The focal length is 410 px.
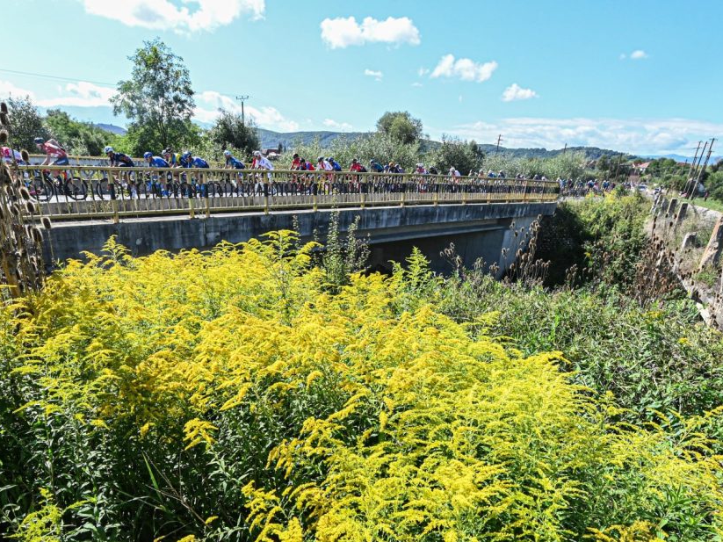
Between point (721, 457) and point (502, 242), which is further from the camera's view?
point (502, 242)

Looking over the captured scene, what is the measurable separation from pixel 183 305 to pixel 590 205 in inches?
1041

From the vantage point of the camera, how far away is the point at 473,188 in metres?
19.0

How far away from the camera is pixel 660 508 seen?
8.26ft

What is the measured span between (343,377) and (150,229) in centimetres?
684

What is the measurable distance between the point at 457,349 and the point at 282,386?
140 cm

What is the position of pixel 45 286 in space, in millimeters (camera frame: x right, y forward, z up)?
(-2724, 3207, -135)

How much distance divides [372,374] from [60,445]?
1.82 metres

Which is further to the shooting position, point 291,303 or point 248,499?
point 291,303

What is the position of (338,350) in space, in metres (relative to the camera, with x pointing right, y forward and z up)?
(-0.19, 3.03, -0.60)

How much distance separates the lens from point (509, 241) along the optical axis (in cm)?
2048

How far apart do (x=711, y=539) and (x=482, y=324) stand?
11.9 feet

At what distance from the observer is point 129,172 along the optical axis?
8.27m

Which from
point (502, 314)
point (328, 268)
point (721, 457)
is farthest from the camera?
point (328, 268)

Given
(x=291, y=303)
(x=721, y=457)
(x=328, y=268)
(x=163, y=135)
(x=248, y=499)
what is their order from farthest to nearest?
1. (x=163, y=135)
2. (x=328, y=268)
3. (x=291, y=303)
4. (x=721, y=457)
5. (x=248, y=499)

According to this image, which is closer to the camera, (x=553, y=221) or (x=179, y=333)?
(x=179, y=333)

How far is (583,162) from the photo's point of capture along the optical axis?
2410 inches

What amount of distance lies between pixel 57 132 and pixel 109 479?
5752 centimetres

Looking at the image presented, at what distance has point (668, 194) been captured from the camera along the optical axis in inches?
1690

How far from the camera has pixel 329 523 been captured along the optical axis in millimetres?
1648

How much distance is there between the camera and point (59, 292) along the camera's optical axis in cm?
303

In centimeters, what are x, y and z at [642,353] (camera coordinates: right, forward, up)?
(321, 512, -96)

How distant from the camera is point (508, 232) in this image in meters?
20.2
